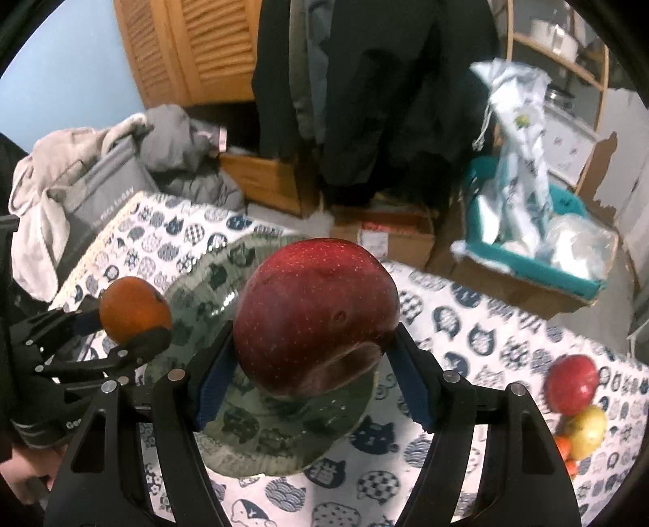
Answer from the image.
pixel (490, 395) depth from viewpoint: 6.4 cm
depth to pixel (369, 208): 70.6 cm
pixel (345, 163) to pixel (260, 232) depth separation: 11.2 cm
